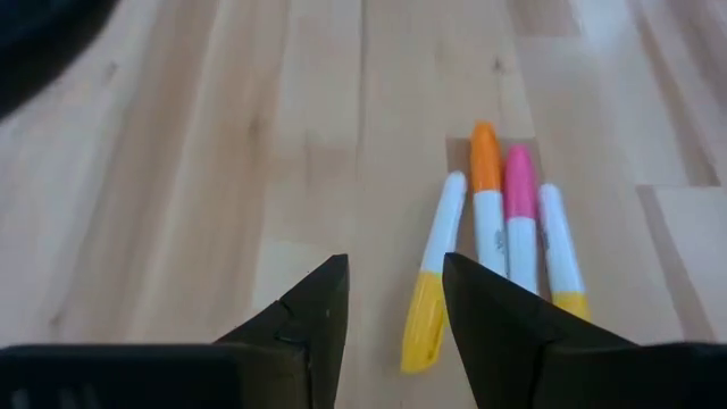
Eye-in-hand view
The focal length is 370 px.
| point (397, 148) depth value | 18.3 cm |
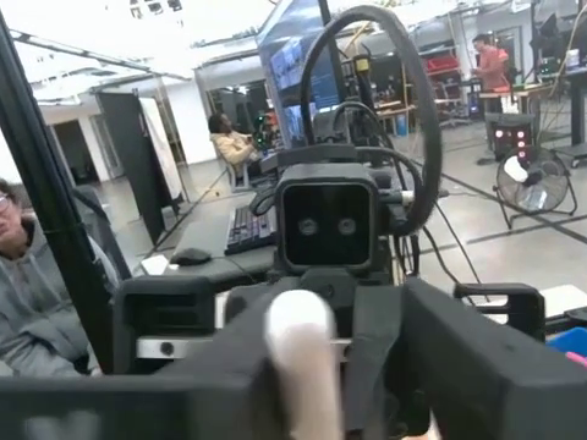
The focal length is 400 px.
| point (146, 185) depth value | 378.7 cm |
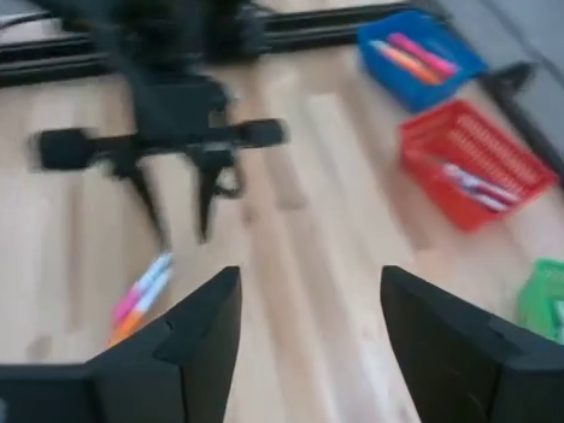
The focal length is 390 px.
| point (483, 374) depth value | 6.3 cm |
